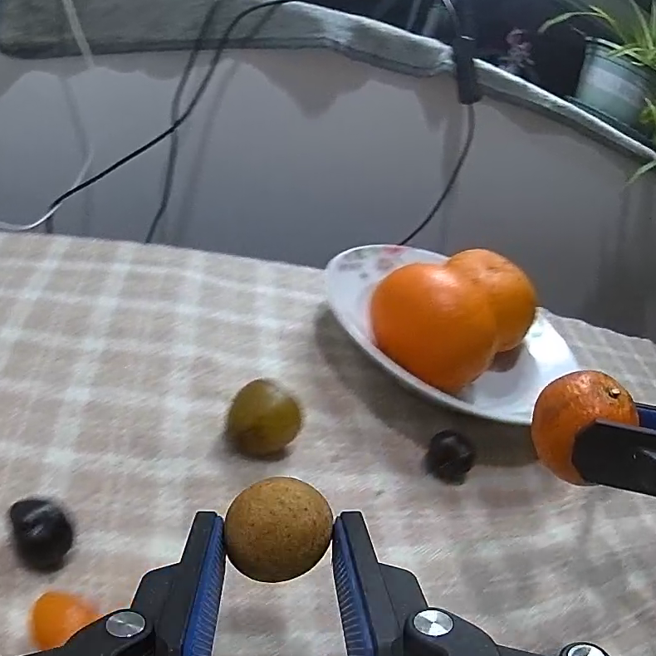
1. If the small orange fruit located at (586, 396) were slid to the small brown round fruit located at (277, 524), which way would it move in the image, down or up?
Down.
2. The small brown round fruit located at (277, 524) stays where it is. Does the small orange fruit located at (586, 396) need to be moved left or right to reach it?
Left.
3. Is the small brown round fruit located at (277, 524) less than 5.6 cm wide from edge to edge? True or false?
True.
